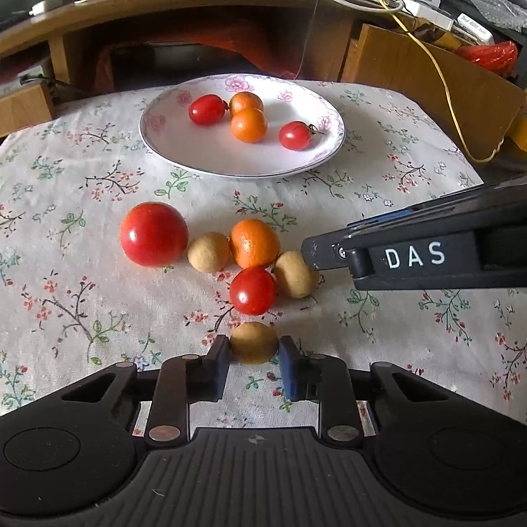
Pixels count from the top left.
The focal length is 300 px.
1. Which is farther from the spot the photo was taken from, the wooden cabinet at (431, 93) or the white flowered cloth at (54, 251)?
the wooden cabinet
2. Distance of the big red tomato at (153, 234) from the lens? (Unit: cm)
about 16.5 centimeters
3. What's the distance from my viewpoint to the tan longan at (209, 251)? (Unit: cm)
about 17.7 centimeters
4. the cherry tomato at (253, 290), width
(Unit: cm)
about 2.8 centimeters
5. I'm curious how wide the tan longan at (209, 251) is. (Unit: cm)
about 2.6 centimeters
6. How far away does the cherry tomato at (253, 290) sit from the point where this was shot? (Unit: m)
about 0.162 meters
